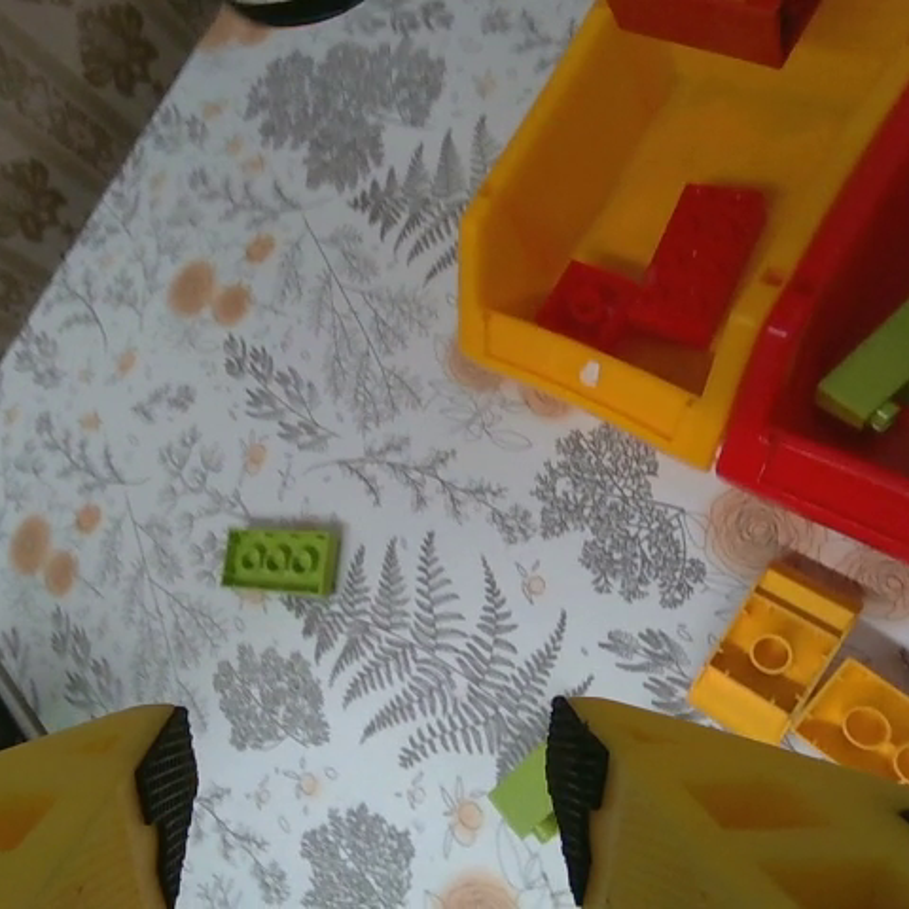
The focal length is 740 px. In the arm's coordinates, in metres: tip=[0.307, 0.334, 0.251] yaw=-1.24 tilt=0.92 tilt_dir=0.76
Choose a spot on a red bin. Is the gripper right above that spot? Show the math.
Red bin: pixel (830, 489)
Where the gripper would land: (661, 734)
Gap right in the image: about 0.071 m
Gap up in the image: about 0.074 m
Image right, in the arm's axes = (cos(yaw), sin(yaw)) = (cos(-1.24), sin(-1.24)) = (0.325, -0.946)
Image up, in the arm's axes = (-sin(yaw), cos(yaw)) = (0.946, 0.325)
Move = gap right * image right + gap up * image up = 0.071 * (0.325, -0.946) + 0.074 * (0.946, 0.325) = (0.093, -0.043) m
Target = tip + move = (0.307, 0.334) + (0.093, -0.043) = (0.400, 0.291) m
Length of the move = sqrt(0.093^2 + (-0.043)^2) = 0.102 m
Lined up (within 0.02 m)? 0.102 >= 0.02, so no
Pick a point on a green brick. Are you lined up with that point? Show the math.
Green brick: pixel (896, 349)
Where the gripper would land: (661, 734)
Gap right in the image: about 0.100 m
Gap up in the image: about 0.120 m
Image right, in the arm's axes = (cos(yaw), sin(yaw)) = (cos(-1.24), sin(-1.24)) = (0.325, -0.946)
Image up, in the arm's axes = (-sin(yaw), cos(yaw)) = (0.946, 0.325)
Move = gap right * image right + gap up * image up = 0.100 * (0.325, -0.946) + 0.120 * (0.946, 0.325) = (0.146, -0.056) m
Target = tip + move = (0.307, 0.334) + (0.146, -0.056) = (0.453, 0.278) m
Length of the move = sqrt(0.146^2 + (-0.056)^2) = 0.156 m
Lined up (within 0.02 m)? 0.156 >= 0.02, so no
